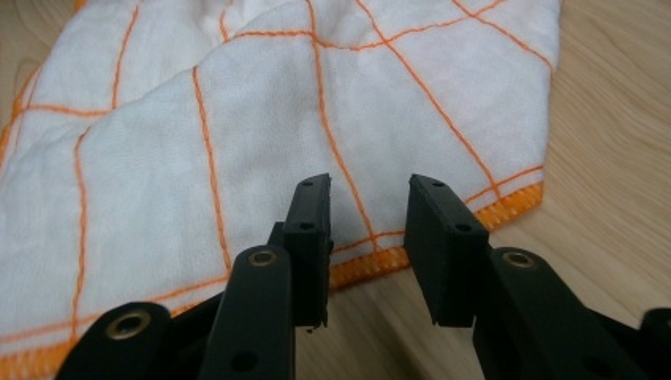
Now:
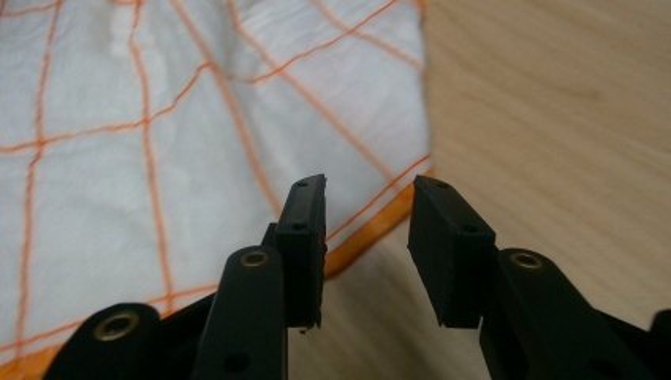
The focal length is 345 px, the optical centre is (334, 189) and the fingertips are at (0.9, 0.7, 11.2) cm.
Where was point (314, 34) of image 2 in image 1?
[432, 10]
